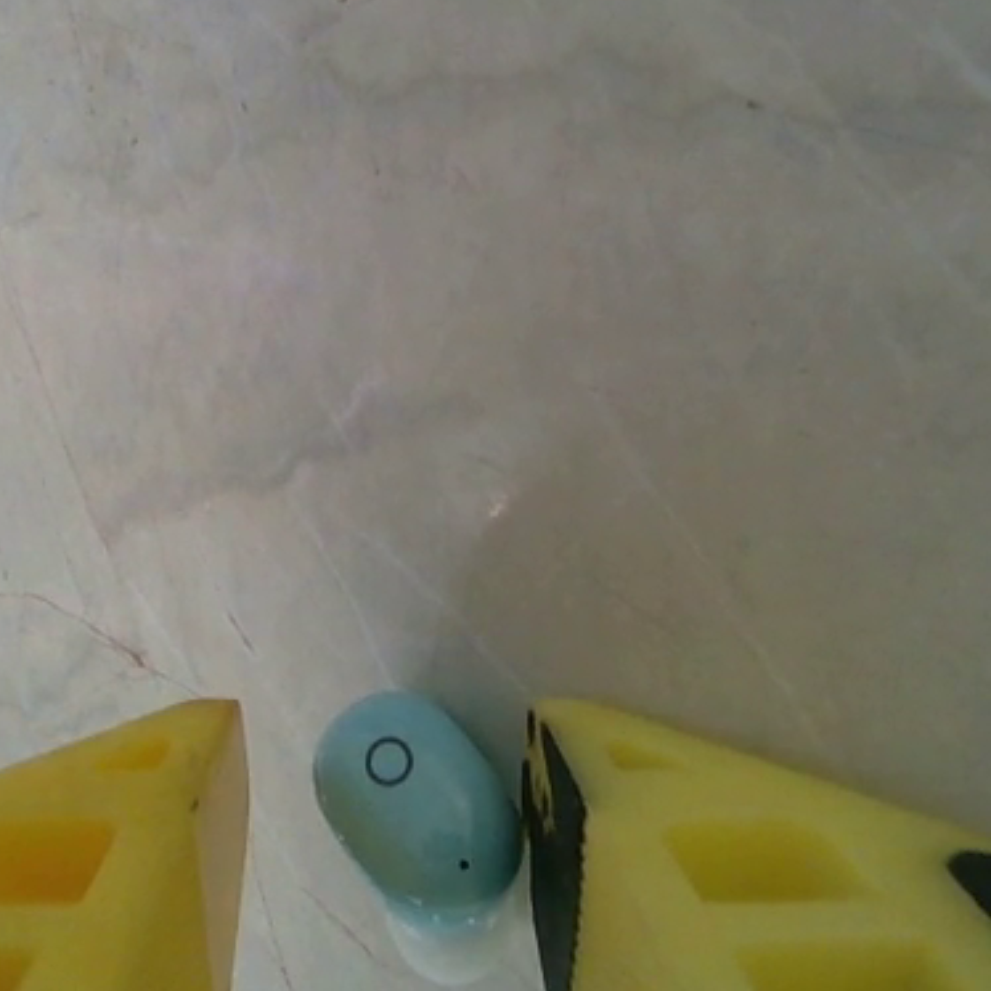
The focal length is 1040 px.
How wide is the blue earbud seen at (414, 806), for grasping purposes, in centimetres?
1.5 centimetres
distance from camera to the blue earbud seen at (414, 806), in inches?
3.6 inches
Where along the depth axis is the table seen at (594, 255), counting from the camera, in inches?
3.1 inches
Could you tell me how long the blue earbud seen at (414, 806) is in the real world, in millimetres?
21 millimetres
